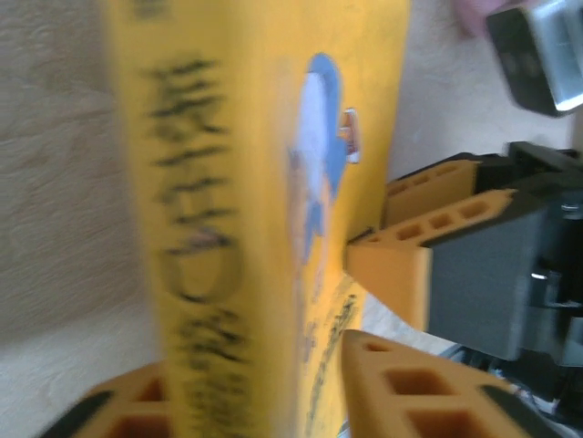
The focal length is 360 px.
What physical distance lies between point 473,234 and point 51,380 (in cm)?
13.2

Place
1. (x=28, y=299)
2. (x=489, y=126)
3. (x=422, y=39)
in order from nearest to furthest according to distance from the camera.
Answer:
(x=28, y=299), (x=422, y=39), (x=489, y=126)

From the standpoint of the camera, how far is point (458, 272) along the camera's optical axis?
107 millimetres

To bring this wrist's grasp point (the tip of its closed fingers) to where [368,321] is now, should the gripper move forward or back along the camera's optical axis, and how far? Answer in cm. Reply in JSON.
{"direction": "forward", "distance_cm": 12.3}

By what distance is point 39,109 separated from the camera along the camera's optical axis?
8.6 centimetres

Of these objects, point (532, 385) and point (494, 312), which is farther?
point (532, 385)

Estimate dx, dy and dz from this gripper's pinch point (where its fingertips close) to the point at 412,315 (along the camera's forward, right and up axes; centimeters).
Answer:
(2.1, 3.8, 0.4)

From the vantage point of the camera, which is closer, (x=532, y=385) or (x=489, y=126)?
(x=489, y=126)

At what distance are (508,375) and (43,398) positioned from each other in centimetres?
43.0

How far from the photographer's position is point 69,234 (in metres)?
0.098

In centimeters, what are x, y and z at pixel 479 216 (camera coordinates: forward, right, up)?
(10.9, 5.9, 0.1)

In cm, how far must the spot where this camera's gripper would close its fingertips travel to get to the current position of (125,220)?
6.3

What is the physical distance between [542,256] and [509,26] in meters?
0.084

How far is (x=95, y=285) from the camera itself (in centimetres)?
10.6

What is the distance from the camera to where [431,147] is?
0.684ft

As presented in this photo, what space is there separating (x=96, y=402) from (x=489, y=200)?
11.7 cm

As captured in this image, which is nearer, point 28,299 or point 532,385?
point 28,299

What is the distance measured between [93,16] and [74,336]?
8.8cm

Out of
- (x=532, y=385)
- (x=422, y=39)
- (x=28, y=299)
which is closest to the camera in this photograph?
(x=28, y=299)

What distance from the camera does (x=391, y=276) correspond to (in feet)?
0.371

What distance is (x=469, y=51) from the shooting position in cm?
20.6

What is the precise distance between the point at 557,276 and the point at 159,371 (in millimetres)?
116

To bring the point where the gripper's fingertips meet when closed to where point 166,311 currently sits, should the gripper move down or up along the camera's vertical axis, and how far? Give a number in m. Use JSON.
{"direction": "up", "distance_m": 0.022}

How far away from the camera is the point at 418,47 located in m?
0.174

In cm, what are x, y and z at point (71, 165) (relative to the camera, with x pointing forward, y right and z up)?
(9.3, -5.7, 1.4)

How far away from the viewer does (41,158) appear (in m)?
0.089

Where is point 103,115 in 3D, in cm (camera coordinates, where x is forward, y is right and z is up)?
(9.5, -4.9, 2.8)
